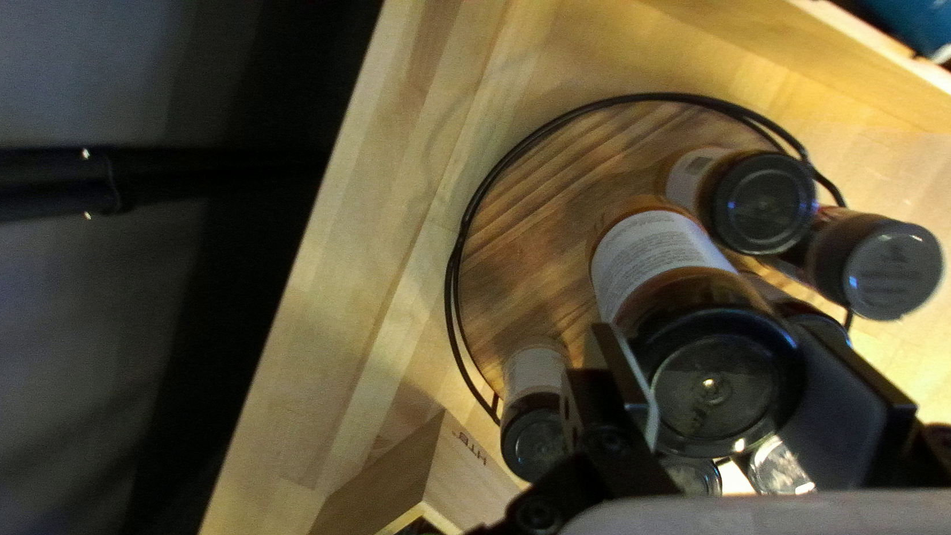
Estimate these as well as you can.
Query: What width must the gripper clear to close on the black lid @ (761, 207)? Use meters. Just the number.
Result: 0.044
